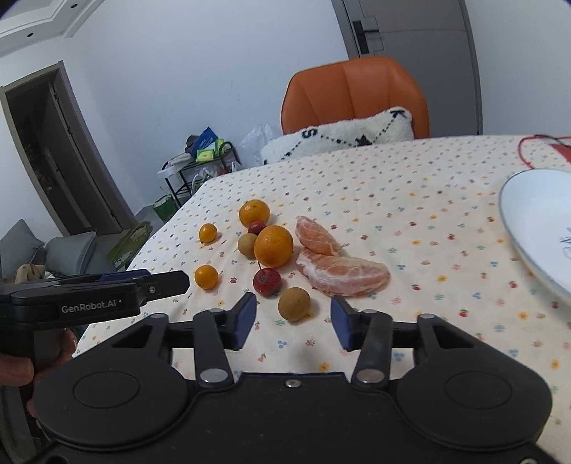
**Is the surface at (378, 145) at a shallower depth than the surface at (471, 296)?
Options: Yes | No**
No

**Taking the brown-green fruit seen at (293, 304) as the reference, how far behind it is the surface at (333, 19) in depth?
Options: 735 millimetres | 1065 millimetres | 1541 millimetres**
1065 millimetres

**The surface at (286, 327) — depth?
Options: 301 millimetres | 208 millimetres**
208 millimetres

